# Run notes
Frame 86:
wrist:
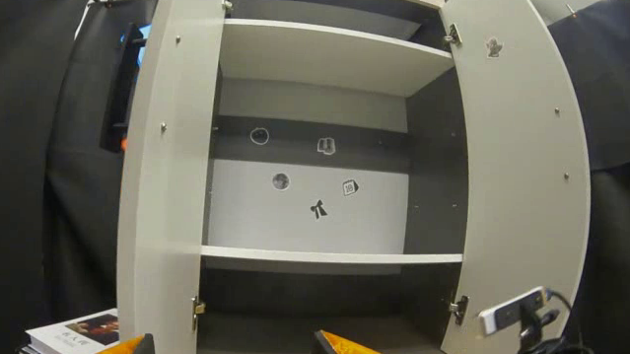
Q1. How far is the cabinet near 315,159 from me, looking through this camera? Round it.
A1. 0.73 m.

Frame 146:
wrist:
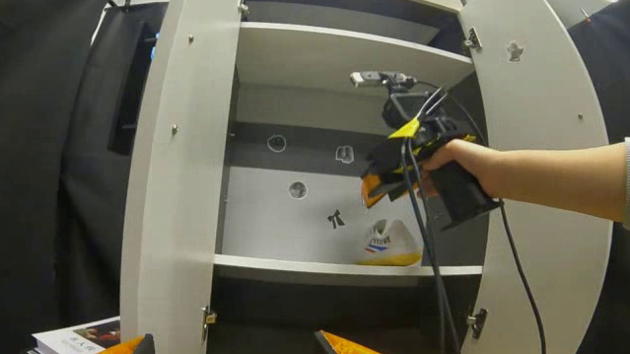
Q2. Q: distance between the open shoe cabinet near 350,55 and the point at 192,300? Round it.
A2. 0.52 m.

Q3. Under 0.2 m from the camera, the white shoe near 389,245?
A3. No.

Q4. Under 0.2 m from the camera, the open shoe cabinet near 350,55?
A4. No.

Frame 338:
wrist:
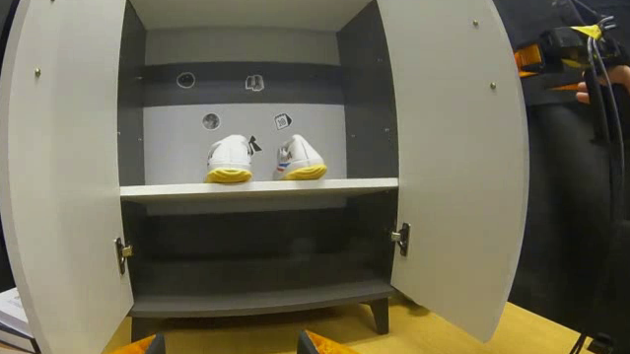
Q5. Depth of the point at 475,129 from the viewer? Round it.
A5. 0.33 m.

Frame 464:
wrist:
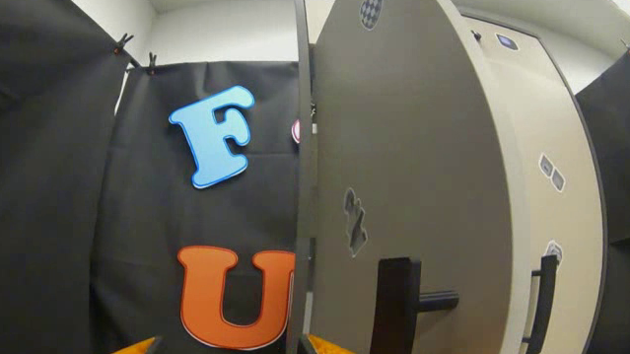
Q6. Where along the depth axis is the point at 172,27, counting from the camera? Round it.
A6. 1.45 m.

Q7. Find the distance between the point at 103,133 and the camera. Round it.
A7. 0.66 m.

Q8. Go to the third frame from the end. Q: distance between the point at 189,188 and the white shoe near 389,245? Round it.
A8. 0.31 m.

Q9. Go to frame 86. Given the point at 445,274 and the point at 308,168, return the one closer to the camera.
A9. The point at 445,274.

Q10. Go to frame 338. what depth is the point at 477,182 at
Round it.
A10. 0.33 m.

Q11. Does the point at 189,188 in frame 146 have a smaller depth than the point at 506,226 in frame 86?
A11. Yes.

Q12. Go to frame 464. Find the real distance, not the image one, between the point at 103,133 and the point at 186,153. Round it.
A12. 0.24 m.

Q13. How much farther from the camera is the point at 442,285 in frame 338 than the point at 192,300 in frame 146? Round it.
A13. 0.10 m.

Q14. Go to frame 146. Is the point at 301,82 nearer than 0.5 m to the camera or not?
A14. No.

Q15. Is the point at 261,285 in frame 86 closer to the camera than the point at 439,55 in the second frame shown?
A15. No.

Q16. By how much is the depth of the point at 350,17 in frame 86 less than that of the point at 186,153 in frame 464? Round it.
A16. 0.18 m.

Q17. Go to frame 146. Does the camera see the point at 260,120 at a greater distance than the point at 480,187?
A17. Yes.

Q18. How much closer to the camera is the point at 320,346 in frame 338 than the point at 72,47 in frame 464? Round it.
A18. 0.41 m.

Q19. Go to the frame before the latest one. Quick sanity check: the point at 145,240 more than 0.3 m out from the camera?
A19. Yes.

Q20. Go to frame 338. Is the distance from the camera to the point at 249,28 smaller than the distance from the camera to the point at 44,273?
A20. No.

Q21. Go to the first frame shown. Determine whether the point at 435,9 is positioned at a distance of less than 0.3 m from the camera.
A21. No.

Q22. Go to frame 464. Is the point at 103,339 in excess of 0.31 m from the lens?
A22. Yes.

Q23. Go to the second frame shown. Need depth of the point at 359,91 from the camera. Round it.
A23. 0.73 m.

